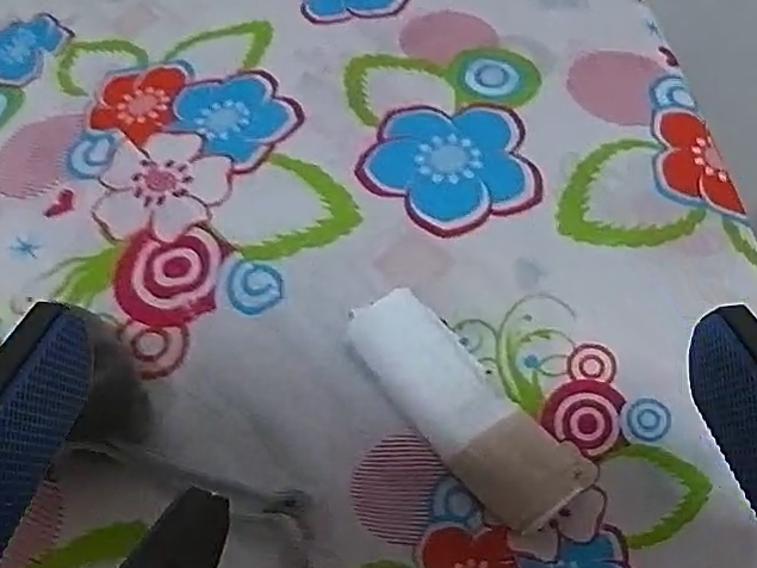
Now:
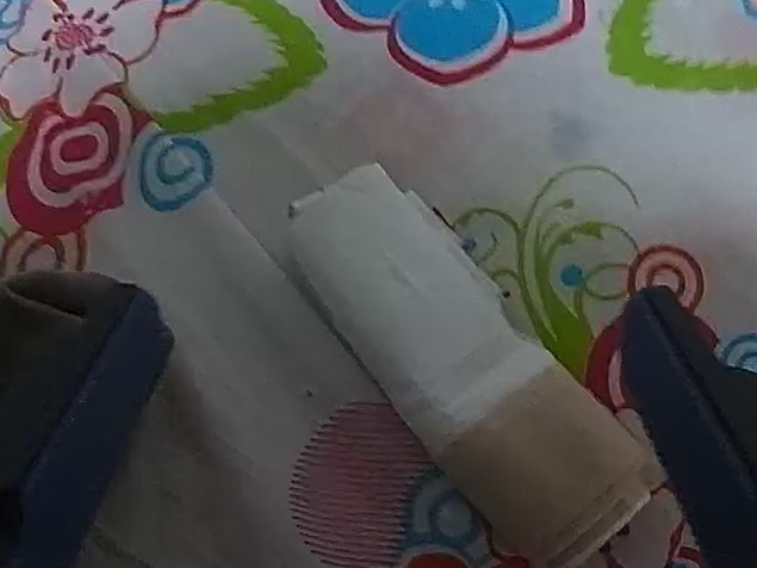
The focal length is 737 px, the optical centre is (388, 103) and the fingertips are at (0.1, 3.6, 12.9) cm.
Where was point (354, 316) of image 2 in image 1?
[395, 380]
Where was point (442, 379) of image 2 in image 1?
[451, 417]
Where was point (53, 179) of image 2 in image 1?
[157, 289]
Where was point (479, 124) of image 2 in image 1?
[469, 265]
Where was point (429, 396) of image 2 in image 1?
[443, 428]
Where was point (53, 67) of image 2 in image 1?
[144, 202]
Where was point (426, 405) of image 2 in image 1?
[441, 433]
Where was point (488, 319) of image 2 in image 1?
[478, 385]
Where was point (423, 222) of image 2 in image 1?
[436, 326]
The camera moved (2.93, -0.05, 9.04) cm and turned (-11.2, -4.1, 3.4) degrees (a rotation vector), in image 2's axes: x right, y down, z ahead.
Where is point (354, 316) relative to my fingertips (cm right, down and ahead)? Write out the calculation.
Match in image 1: (395, 380)
Lens distortion: small
Without the rotation = (395, 380) rotated by (11.2, 4.1, -3.4) degrees = (458, 223)
Shift in x = 458 - 354 = 104 px
Pixels from centre = 458 - 388 = 70 px
Depth = (focal length · move right - pixels from centre · move ahead) / shift = (737 · 2.93 - 70 · 9.04) / 104 = (2159.41 - 632.8) / 104 = 1526.61 / 104 = 14.7 cm
Right of the camera ≈ -0.7 cm
Down from the camera ≈ 4.4 cm
Offset = (right, down, depth) - fingertips = (-0.7, 4.4, 14.7) - (0.1, 3.6, 12.9) = (-0.8, 0.8, 1.8) cm
Would closing now pinch that exact spot? no
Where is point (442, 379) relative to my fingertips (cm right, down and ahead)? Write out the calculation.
Match in image 1: (451, 417)
Lens distortion: too large to triangulate
Estimated depth ≈ 13.0 cm
Right of the camera ≈ 1.0 cm
Down from the camera ≈ 5.1 cm
Offset = (right, down, depth) - fingertips = (1.0, 5.1, 13.0) - (0.1, 3.6, 12.9) = (0.9, 1.5, 0.1) cm
Would closing now pinch that exact spot? maybe
